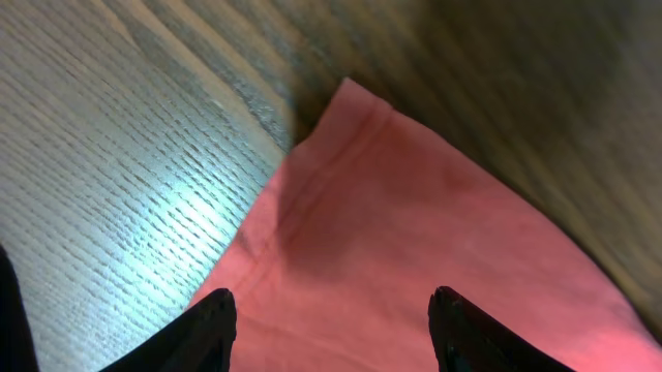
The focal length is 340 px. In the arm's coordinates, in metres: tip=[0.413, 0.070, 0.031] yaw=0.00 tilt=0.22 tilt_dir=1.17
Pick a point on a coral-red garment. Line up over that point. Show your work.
Coral-red garment: pixel (383, 221)
Where the gripper would land: (322, 243)
Error right in the picture ≈ 0.024 m
Error up in the picture ≈ 0.009 m
Picture right, in the arm's axes = (cos(yaw), sin(yaw)) = (cos(0.00), sin(0.00)) = (1.000, 0.000)
Picture up, in the arm's axes = (-sin(yaw), cos(yaw)) = (0.000, 1.000)
Move = error right × picture right + error up × picture up = 0.024 × (1.000, 0.000) + 0.009 × (0.000, 1.000) = (0.024, 0.009) m
Target = tip + move = (0.413, 0.070) + (0.024, 0.009) = (0.437, 0.079) m
Length of the move = √(0.024² + 0.009²) = 0.026 m
Lined up before moving (within 0.02 m)? 0.026 ≥ 0.02, so no
